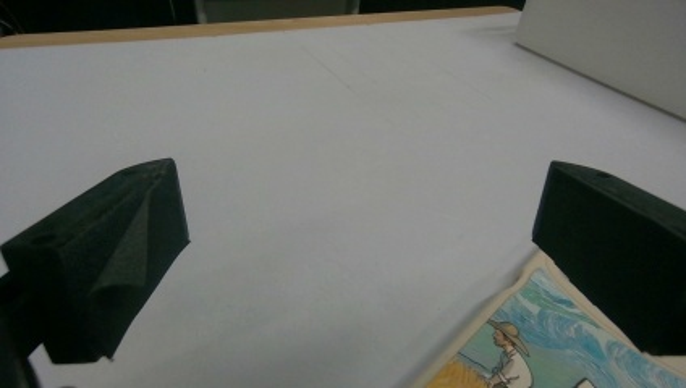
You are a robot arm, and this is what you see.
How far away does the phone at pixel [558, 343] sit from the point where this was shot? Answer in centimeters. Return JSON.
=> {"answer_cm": 14.5}
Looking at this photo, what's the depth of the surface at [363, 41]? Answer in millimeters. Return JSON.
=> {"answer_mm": 415}
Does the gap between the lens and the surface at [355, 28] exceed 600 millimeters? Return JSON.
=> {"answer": false}
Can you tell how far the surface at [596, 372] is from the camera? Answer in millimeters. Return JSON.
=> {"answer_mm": 138}
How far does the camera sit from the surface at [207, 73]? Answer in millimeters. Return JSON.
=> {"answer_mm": 312}
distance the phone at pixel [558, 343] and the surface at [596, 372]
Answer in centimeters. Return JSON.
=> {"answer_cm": 1.5}
